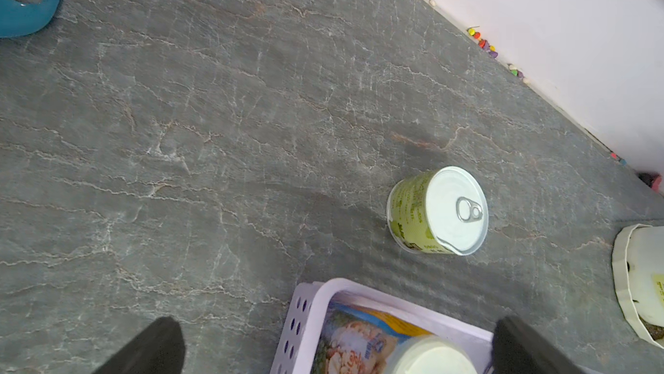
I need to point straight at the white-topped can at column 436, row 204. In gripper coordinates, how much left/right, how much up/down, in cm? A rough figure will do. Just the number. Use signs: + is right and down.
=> [9, 8]
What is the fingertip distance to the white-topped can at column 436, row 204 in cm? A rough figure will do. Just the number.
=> 22
